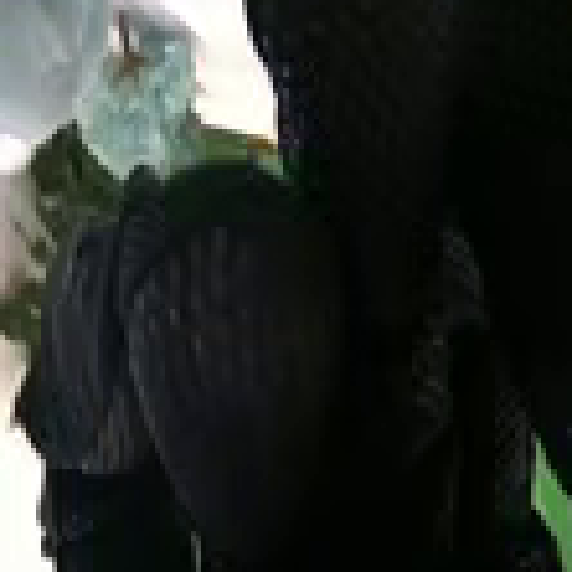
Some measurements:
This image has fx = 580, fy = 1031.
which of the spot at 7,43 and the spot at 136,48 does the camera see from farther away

The spot at 136,48

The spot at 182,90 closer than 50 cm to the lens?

Yes

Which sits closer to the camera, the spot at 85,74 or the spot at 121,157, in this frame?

The spot at 85,74

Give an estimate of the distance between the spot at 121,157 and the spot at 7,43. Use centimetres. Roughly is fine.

10 cm

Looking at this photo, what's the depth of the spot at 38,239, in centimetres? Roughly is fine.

304 cm

